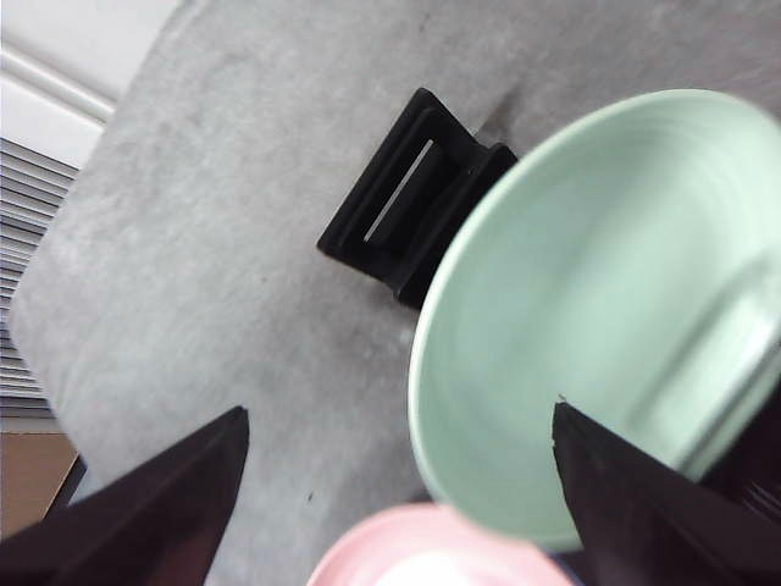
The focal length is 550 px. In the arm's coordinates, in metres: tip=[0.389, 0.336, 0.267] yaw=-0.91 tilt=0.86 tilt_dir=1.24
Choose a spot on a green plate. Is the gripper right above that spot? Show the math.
Green plate: at (608, 283)
Going straight down, the gripper lands at: (617, 454)
Error right in the image ≈ 0.022 m
Error up in the image ≈ 0.070 m
Image right, in the arm's axes = (cos(yaw), sin(yaw)) = (cos(-0.91), sin(-0.91)) = (0.614, -0.790)
Image up, in the arm's axes = (-sin(yaw), cos(yaw)) = (0.790, 0.614)
Move = error right × image right + error up × image up = 0.022 × (0.614, -0.790) + 0.070 × (0.790, 0.614) = (0.069, 0.026) m
Goal = tip + move = (0.389, 0.336) + (0.069, 0.026) = (0.458, 0.362) m
Length of the move = √(0.069² + 0.026²) = 0.074 m
Lined up (within 0.02 m)? 0.074 ≥ 0.02, so no
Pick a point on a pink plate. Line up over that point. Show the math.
Pink plate: at (410, 543)
Going straight down, the gripper lands at: (617, 454)
Error right in the image ≈ -0.123 m
Error up in the image ≈ -0.052 m
Image right, in the arm's axes = (cos(yaw), sin(yaw)) = (cos(-0.91), sin(-0.91)) = (0.614, -0.790)
Image up, in the arm's axes = (-sin(yaw), cos(yaw)) = (0.790, 0.614)
Move = error right × image right + error up × image up = -0.123 × (0.614, -0.790) + (-0.052) × (0.790, 0.614) = (-0.117, 0.065) m
Goal = tip + move = (0.389, 0.336) + (-0.117, 0.065) = (0.272, 0.401) m
Length of the move = √((-0.117)² + 0.065²) = 0.134 m
Lined up before moving (within 0.02 m)? 0.134 ≥ 0.02, so no
